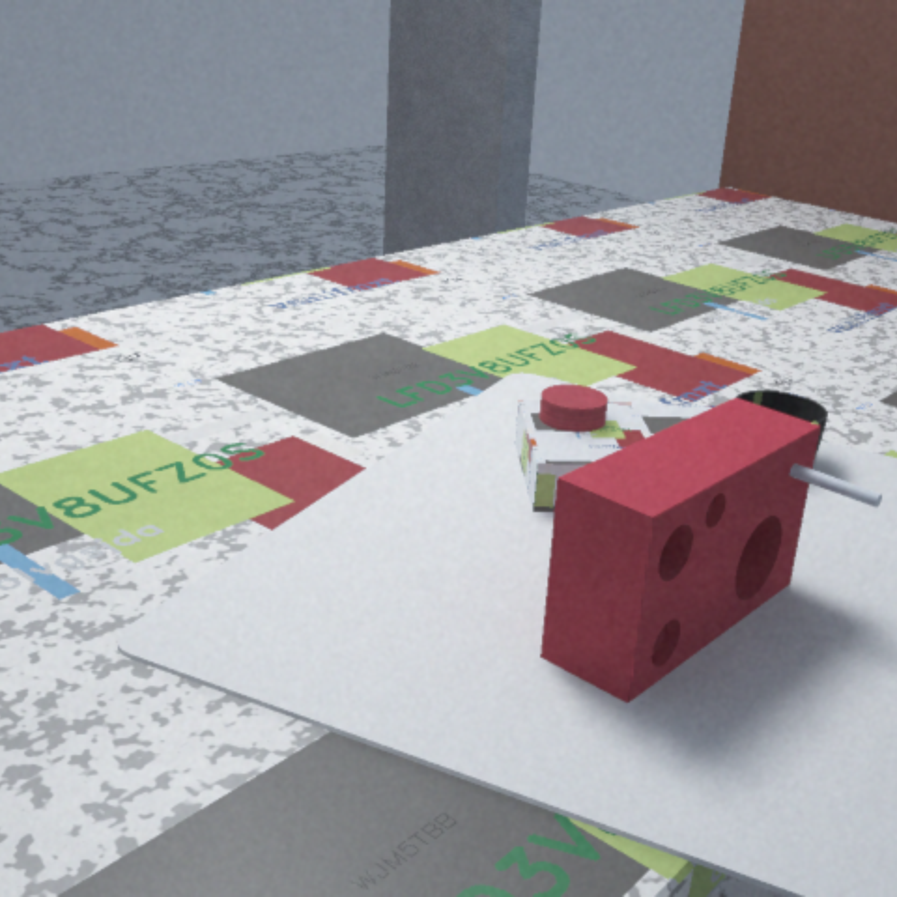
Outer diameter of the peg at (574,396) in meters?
0.036 meters
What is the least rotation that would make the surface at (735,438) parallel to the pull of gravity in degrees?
90°
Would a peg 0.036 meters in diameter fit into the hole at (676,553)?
no
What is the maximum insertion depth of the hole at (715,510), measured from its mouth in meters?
0.005 meters
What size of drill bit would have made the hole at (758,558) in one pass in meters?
0.039 meters
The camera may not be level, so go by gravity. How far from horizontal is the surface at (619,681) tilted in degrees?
90°
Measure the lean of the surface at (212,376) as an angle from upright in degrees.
90°
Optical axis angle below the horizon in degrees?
24°
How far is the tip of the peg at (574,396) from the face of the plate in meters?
0.013 meters
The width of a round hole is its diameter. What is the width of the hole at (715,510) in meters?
0.014 meters
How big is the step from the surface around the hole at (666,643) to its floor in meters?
0.007 meters
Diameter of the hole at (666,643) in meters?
0.020 meters
